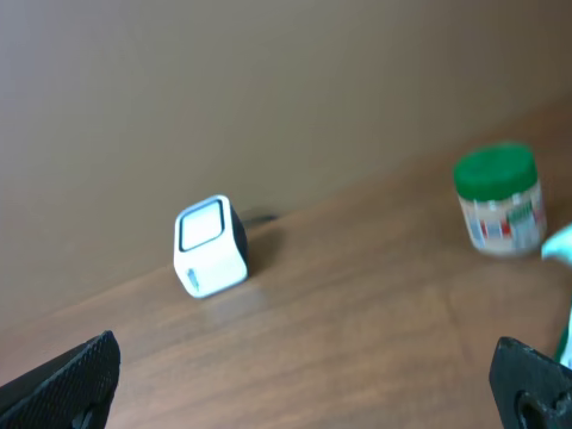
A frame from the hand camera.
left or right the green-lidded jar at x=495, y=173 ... Right
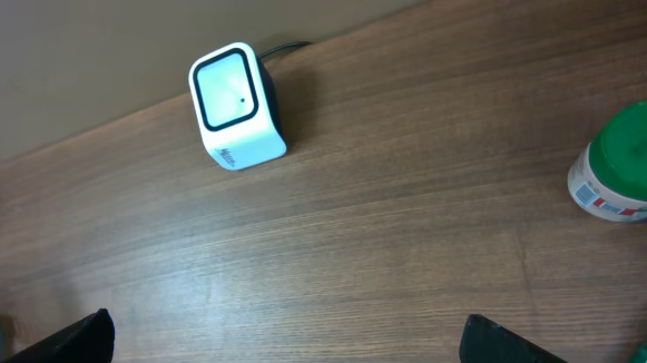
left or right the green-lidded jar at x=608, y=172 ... Right
